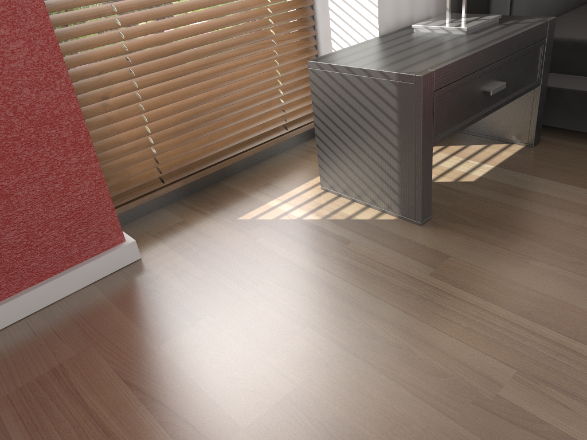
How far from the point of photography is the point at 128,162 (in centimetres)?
155

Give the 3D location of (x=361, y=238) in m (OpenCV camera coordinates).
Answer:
(0.19, 0.05, 1.41)

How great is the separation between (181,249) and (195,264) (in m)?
0.10

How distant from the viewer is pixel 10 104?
1.13 meters

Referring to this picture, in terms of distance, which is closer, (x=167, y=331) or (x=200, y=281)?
(x=167, y=331)

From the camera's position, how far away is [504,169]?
1.66 meters

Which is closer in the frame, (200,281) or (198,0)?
(200,281)

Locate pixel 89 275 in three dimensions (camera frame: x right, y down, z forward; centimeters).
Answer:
(-55, 15, 137)

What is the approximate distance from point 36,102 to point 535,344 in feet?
3.93

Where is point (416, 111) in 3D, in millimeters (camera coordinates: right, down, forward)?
(307, -271, 1270)

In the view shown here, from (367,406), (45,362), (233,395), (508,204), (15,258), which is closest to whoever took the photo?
(367,406)

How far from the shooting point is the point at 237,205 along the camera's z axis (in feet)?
5.47

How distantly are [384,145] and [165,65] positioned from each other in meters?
0.70

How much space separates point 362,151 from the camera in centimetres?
147

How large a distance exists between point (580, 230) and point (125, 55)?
1336 millimetres

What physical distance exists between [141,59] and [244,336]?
2.86 feet

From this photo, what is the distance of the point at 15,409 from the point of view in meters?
1.02

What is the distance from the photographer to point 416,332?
1.07 meters

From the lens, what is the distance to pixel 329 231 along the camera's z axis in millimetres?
1460

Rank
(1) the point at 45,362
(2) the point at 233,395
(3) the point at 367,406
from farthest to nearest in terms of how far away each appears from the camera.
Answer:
(1) the point at 45,362, (2) the point at 233,395, (3) the point at 367,406

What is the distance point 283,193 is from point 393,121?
50cm

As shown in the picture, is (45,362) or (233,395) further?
(45,362)

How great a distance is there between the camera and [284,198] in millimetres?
1670
